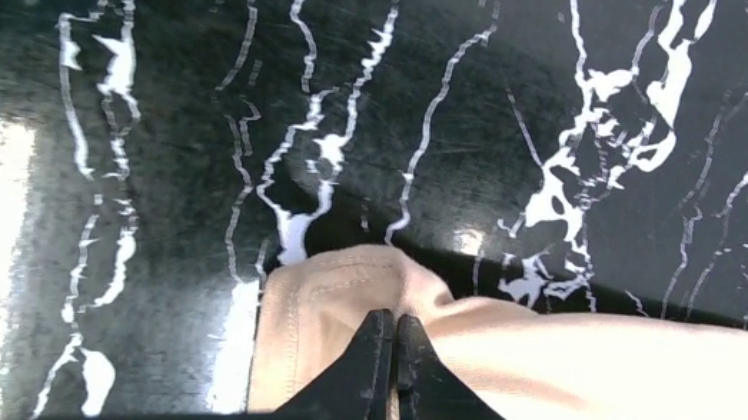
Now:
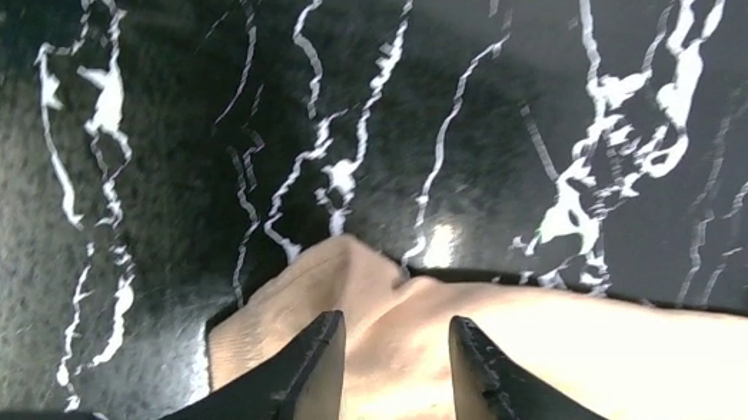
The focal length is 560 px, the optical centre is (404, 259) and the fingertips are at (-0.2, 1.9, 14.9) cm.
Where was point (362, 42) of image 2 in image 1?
[355, 25]
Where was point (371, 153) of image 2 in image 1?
[359, 129]
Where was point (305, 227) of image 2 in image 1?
[295, 195]
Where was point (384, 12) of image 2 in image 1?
out of view
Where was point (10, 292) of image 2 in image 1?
[25, 232]
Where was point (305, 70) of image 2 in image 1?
[300, 49]
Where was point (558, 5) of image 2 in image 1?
out of view
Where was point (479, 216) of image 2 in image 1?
[464, 196]
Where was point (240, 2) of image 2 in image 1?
out of view
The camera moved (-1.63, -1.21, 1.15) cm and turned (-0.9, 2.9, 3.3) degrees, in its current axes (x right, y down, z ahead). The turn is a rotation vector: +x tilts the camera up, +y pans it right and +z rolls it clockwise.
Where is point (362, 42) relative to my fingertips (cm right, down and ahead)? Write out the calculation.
Same point in image 1: (355, 25)
Lens distortion: small
Without the rotation = (355, 25) rotated by (0.9, -2.9, -3.3) degrees = (312, 17)
Shift in x = 312 - 362 = -50 px
Pixels from centre = 312 - 404 = -92 px
Depth = (focal length × move right - pixels from centre × move ahead) / shift = (560 × (-1.63) - (-92) × 1.15) / (-50) = (-912.8 - (-105.8)) / (-50) = -807 / (-50) = 16.1 cm
Right of the camera = (x - centre x) × depth / focal length = (362 - 404) × 16.1 / 560 = -1.2 cm
Down from the camera = (y - centre y) × depth / focal length = (42 - 259) × 16.1 / 560 = -6.2 cm
From the fingertips = (right, down, depth) - fingertips = (-1.2, -6.2, 16.1) - (-0.2, 1.9, 14.9) = (-1.0, -8.1, 1.2) cm
Between the fingers? no
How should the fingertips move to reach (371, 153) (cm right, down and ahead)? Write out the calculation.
Same point in image 1: (359, 129)
Lens distortion: small
Without the rotation = (359, 129) rotated by (0.9, -2.9, -3.3) degrees = (322, 123)
Shift in x = 322 - 371 = -49 px
Pixels from centre = 322 - 404 = -82 px
Depth = (focal length × move right - pixels from centre × move ahead) / shift = (560 × (-1.63) - (-82) × 1.15) / (-49) = (-912.8 - (-94.3)) / (-49) = -818.5 / (-49) = 16.7 cm
Right of the camera = (x - centre x) × depth / focal length = (371 - 404) × 16.7 / 560 = -1.0 cm
Down from the camera = (y - centre y) × depth / focal length = (153 - 259) × 16.7 / 560 = -3.2 cm
From the fingertips = (right, down, depth) - fingertips = (-1.0, -3.2, 16.7) - (-0.2, 1.9, 14.9) = (-0.8, -5.1, 1.8) cm
Between the fingers? no
